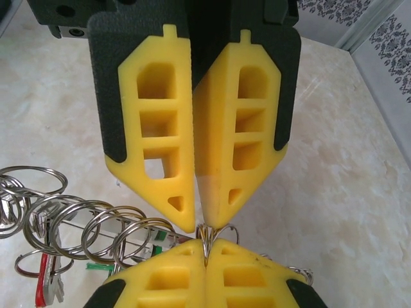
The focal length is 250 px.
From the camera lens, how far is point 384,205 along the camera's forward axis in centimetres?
41.1

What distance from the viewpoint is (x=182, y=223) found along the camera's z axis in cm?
8.3

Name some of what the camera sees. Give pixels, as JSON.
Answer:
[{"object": "green tag", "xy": [99, 264]}]

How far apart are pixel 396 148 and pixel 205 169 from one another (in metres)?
0.56

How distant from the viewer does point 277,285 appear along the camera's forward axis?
0.199 feet

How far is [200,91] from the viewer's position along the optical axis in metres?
0.10

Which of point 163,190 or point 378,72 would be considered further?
point 378,72

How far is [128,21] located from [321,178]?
395 mm

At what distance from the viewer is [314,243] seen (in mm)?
331

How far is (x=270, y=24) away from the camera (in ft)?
0.26

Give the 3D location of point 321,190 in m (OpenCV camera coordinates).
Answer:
(0.177, 0.051, 0.383)

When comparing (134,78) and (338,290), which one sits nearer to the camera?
(134,78)

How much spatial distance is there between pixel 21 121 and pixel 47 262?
222 millimetres

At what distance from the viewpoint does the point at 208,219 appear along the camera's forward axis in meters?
0.10

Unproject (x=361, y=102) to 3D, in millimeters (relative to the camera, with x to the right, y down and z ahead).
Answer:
(346, -121, 554)

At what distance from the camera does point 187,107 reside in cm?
7.4

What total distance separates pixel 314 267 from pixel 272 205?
0.09 metres

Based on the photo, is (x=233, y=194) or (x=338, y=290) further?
(x=338, y=290)
